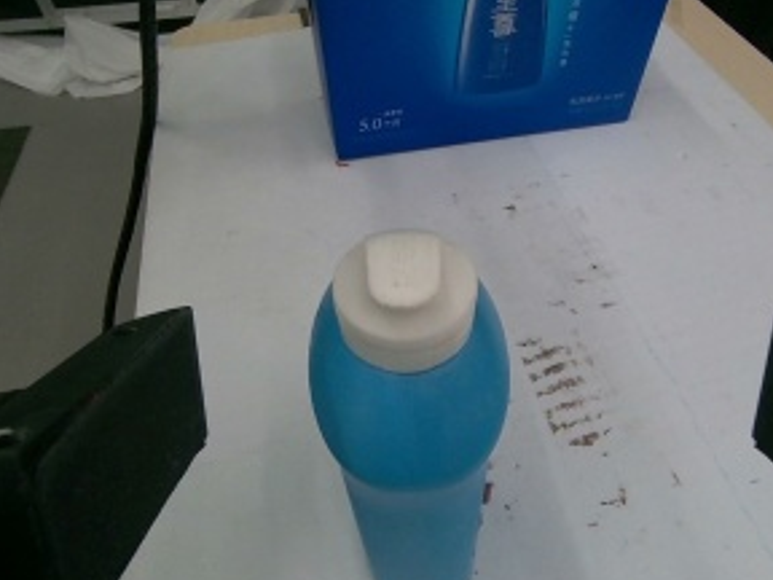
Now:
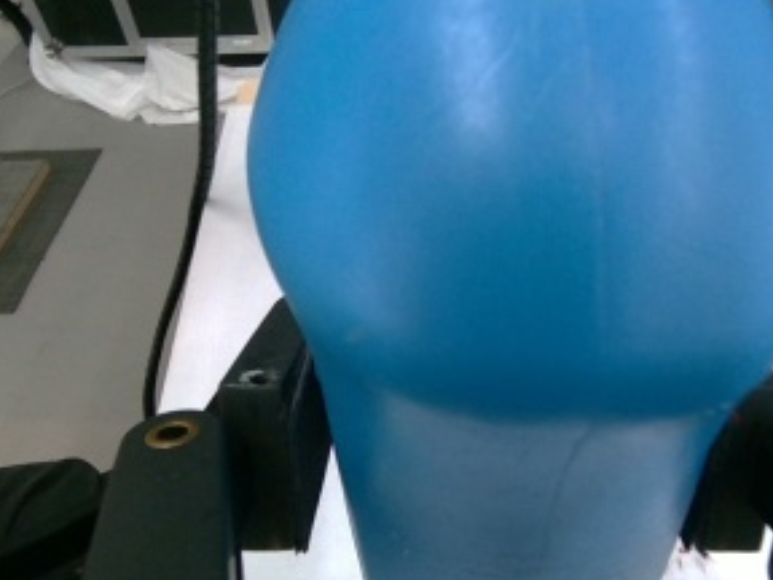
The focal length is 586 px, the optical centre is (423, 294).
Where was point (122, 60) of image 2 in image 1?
[38, 33]
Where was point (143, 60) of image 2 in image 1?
[62, 32]
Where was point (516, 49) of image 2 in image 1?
out of view
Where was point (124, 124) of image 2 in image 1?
[50, 100]
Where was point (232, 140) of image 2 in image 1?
[172, 79]
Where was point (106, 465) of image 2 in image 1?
hidden
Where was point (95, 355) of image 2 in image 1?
[52, 327]
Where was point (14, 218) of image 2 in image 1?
out of view
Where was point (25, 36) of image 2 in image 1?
out of view
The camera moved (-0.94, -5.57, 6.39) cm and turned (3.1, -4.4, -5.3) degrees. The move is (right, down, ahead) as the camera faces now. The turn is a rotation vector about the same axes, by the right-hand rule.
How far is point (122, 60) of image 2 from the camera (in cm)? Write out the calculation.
Match in image 1: (38, 33)
Lens distortion: small
With the camera's turn undone = (38, 33) rotated by (-3.1, 4.4, 5.3) degrees = (129, 51)
Disparity in y = 51 − 60 = -9 px, too small to triangulate
Depth by eye ≈ 179.4 cm
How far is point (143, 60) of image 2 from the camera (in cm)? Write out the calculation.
Match in image 1: (62, 32)
Lens distortion: small
With the camera's turn undone = (62, 32) rotated by (-3.1, 4.4, 5.3) degrees = (151, 51)
Disparity in y = 51 − 60 = -9 px, too small to triangulate
Depth by eye ≈ 178.7 cm
